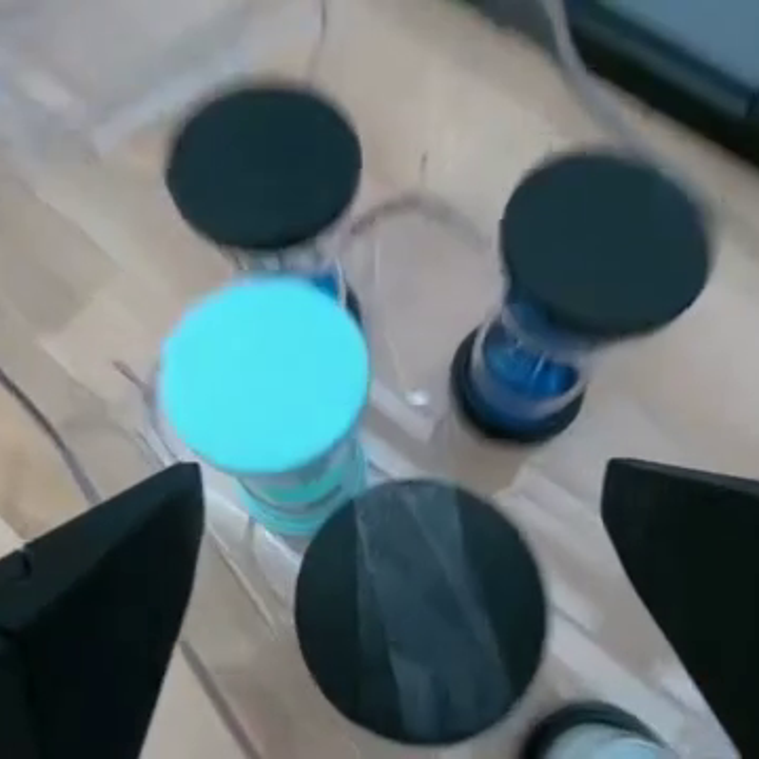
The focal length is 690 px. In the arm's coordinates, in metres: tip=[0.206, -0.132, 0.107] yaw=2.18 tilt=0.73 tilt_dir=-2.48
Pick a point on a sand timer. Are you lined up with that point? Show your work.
Sand timer: pixel (606, 251)
Spot straight below the gripper: (408, 516)
Offset right in the picture ≈ 0.046 m
Offset up in the picture ≈ 0.058 m
Picture right, in the arm's axes = (cos(yaw), sin(yaw)) = (cos(2.18), sin(2.18)) = (-0.572, 0.820)
Picture up, in the arm's axes = (-sin(yaw), cos(yaw)) = (-0.820, -0.572)
Move = offset right × picture right + offset up × picture up = 0.046 × (-0.572, 0.820) + 0.058 × (-0.820, -0.572) = (-0.074, 0.005) m
Target = tip + move = (0.206, -0.132) + (-0.074, 0.005) = (0.132, -0.127) m
Length of the move = √((-0.074)² + 0.005²) = 0.074 m
Lined up (within 0.02 m)? 0.074 ≥ 0.02, so no
